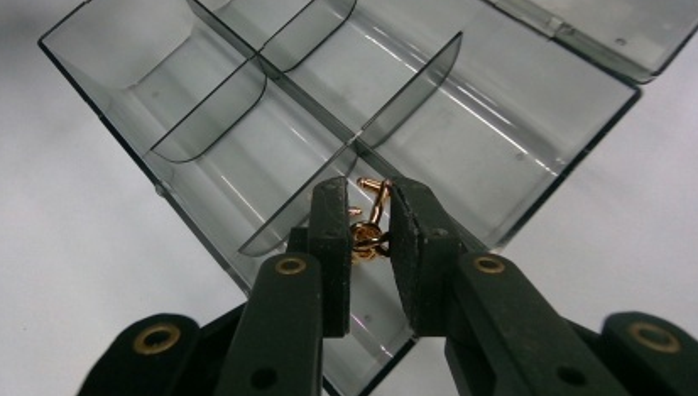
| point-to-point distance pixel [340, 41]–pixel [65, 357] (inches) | 7 |
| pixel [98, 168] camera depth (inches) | 7 |
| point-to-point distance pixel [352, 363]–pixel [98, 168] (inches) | 6 |
